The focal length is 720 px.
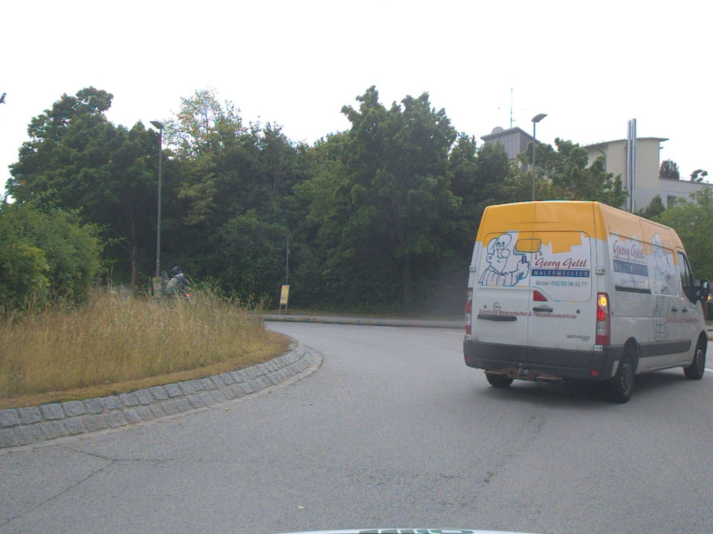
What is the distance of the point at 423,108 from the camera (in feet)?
97.2

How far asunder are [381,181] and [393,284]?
16.5 ft

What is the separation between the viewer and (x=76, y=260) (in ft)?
42.9

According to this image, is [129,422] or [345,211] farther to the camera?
[345,211]

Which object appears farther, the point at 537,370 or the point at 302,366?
the point at 302,366

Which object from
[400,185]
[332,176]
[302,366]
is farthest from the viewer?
[332,176]

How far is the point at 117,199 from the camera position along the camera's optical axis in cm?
3404

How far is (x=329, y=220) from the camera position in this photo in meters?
31.0

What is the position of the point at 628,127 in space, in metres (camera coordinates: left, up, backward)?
(-19.72, 9.63, -51.49)

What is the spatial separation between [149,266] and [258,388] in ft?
106

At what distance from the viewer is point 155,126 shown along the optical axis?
1317 inches

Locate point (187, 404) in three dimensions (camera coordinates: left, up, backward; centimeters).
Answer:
(179, -140, -773)

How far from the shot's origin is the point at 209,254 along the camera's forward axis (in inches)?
1418

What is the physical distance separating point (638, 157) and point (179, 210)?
3377 centimetres

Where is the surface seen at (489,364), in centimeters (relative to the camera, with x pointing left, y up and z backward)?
(-170, -118, -913)

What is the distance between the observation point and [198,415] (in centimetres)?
739

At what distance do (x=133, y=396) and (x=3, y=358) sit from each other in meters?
1.82

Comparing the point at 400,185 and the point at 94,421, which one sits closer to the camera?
the point at 94,421

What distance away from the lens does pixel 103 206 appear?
110ft

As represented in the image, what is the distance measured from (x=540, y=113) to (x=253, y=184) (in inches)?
665

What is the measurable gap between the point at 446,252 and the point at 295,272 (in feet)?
23.5

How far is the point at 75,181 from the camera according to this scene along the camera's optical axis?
115 ft

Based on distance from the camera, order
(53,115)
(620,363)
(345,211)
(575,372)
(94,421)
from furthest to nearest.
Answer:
(53,115), (345,211), (620,363), (575,372), (94,421)
